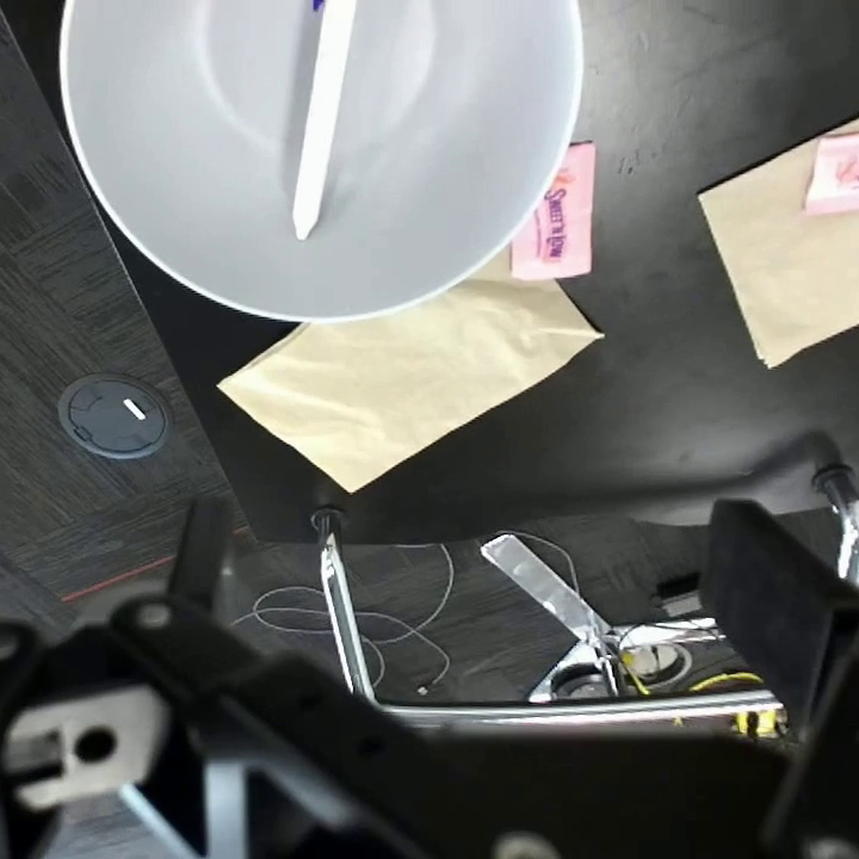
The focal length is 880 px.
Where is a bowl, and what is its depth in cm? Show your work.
Location: (185, 69)
Endpoints: (79, 161), (560, 161)
Size in pixels = 560 - 79 = 481 px
True size ≈ 16.3 cm
Distance = focal length × true size / size in pixels = 880 × 16.3 / 481 = 29.8 cm
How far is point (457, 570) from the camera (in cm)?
211.9
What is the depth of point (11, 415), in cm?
178.8
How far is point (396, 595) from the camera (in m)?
2.185
